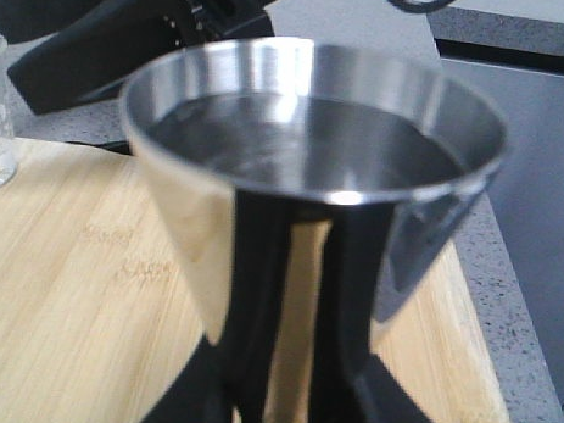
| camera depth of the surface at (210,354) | 9 cm |
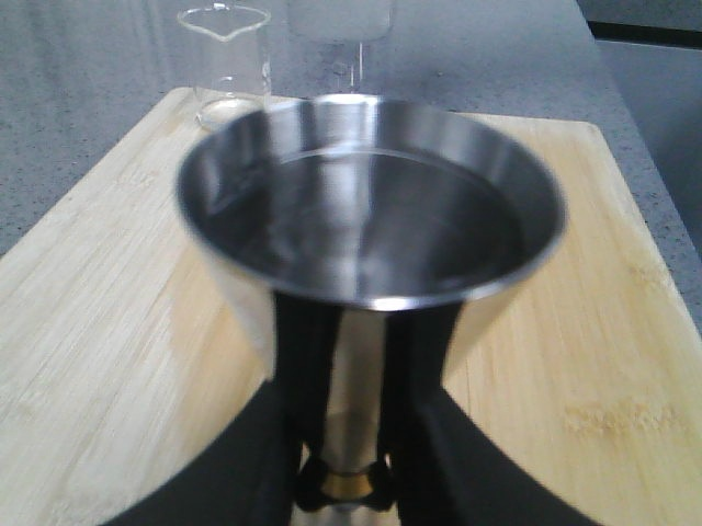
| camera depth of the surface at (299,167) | 11 cm |
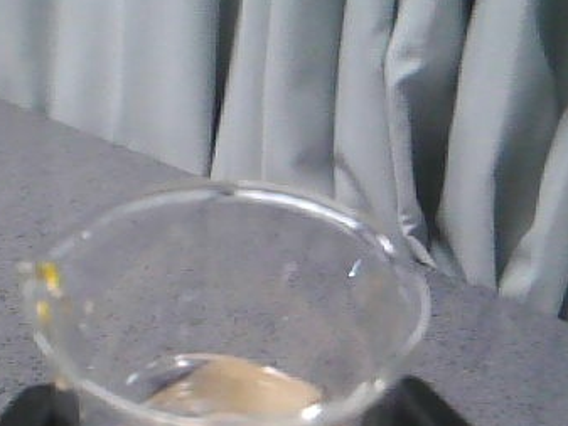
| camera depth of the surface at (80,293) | 11 cm |
